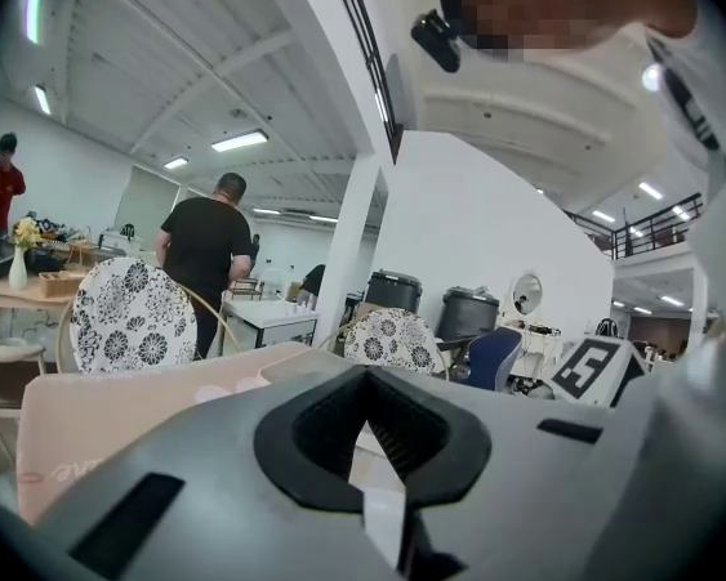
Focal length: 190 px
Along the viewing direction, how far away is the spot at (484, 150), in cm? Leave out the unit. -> 470
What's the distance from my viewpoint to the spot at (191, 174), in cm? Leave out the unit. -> 357
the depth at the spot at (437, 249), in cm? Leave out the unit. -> 258
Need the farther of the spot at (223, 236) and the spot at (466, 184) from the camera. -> spot at (466, 184)
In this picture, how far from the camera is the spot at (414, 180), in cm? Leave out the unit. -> 267
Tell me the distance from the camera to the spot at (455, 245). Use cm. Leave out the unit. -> 251
